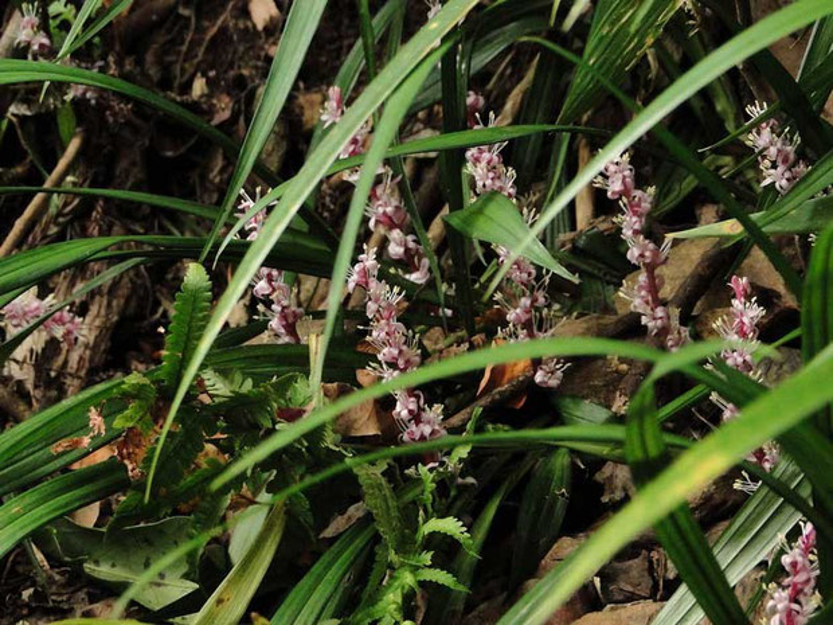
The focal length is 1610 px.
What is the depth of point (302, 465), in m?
0.593
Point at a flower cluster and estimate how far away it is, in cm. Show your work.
Pixel: (520, 272)
Edge pixels: (469, 92), (550, 387)
Size in pixels = √((550 - 469)² + (387 - 92)²) = 306 px
Physical size ≈ 11.8 cm
Distance from the camera = focal length · physical size / size in pixels = 1610 · 11.8 / 306 = 62.1 cm
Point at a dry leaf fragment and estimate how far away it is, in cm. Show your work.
Pixel: (504, 378)
Edge pixels: (477, 390), (531, 367)
Size in pixels = √((531 - 477)² + (390 - 367)²) = 59 px
Physical size ≈ 2.3 cm
Distance from the camera = focal length · physical size / size in pixels = 1610 · 2.3 / 59 = 62.8 cm
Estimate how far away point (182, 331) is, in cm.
56.0
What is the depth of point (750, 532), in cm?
52.6
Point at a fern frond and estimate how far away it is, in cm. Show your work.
Pixel: (186, 323)
Edge pixels: (168, 387), (202, 266)
Size in pixels = √((202 - 168)² + (387 - 266)²) = 126 px
Physical size ≈ 4.3 cm
Distance from the camera = focal length · physical size / size in pixels = 1610 · 4.3 / 126 = 54.9 cm
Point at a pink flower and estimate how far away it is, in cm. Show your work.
Pixel: (775, 152)
Edge pixels: (754, 104), (790, 188)
Size in pixels = √((790 - 754)² + (188 - 104)²) = 91 px
Physical size ≈ 3.4 cm
Distance from the camera = focal length · physical size / size in pixels = 1610 · 3.4 / 91 = 60.2 cm
